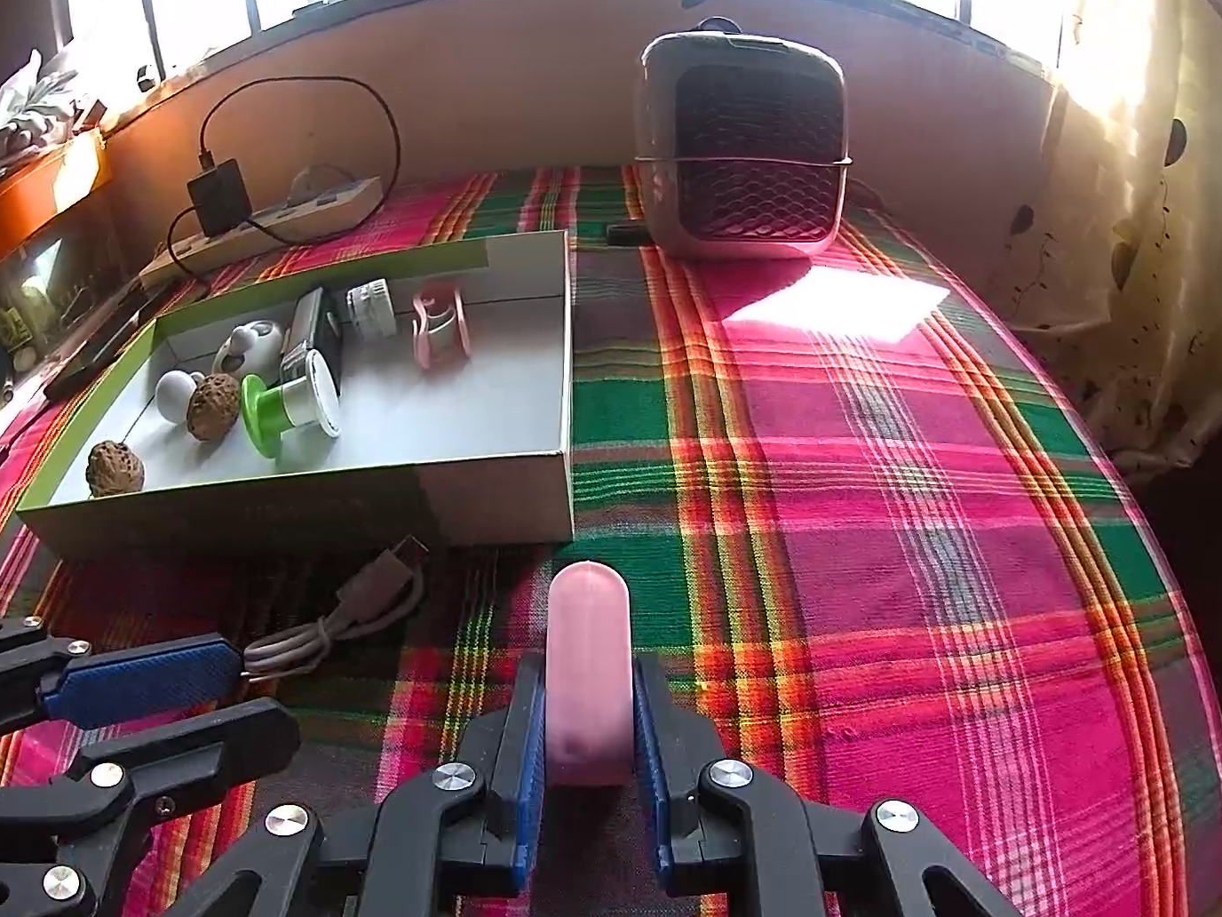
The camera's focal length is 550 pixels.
Operator: Estimate the distance that separates the pink case at pixel (589, 604) and the small heater at pixel (742, 123). In inches, please. Round it. Number only.
Robot: 10
Operator: Depth reading at the box at pixel (219, 496) (inches)? Round it. Number only.
Robot: 5
Operator: Which would the camera see as farther away: the plaid cloth at pixel (876, 544) or the pink case at pixel (589, 604)?
Robot: plaid cloth
Operator: Measure the pink case at pixel (589, 604) for me, longest side. In inches, please. Round it. Number only.
Robot: 2
